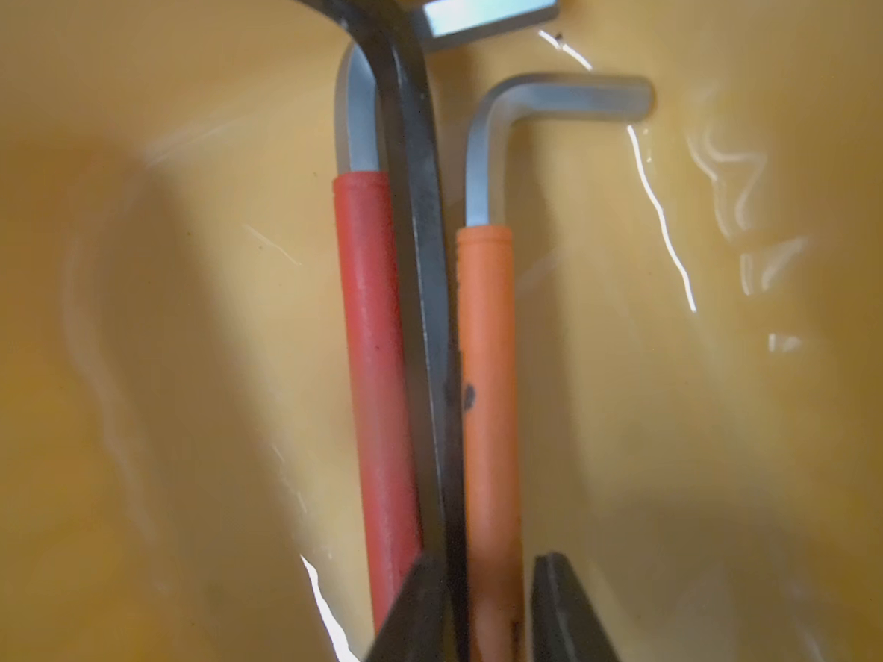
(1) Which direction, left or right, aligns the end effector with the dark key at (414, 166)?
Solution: Left
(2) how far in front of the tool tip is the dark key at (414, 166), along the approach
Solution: Roughly 1.3 inches
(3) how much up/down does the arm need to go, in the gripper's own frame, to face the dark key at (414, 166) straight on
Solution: 2.5 inches up
